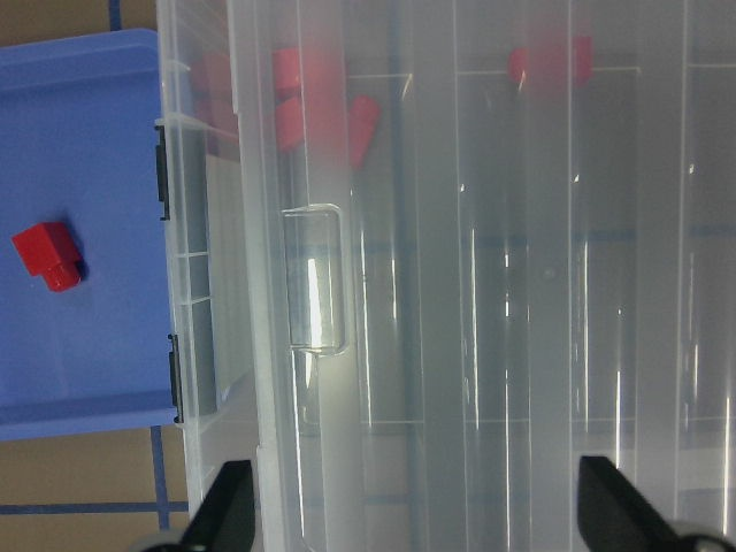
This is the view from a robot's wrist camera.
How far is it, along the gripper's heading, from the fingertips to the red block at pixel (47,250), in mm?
The red block at pixel (47,250): 293 millimetres.

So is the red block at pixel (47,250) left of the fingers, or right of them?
Left.

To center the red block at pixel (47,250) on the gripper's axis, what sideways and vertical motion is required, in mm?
You'd move 287 millimetres left and 48 millimetres up.

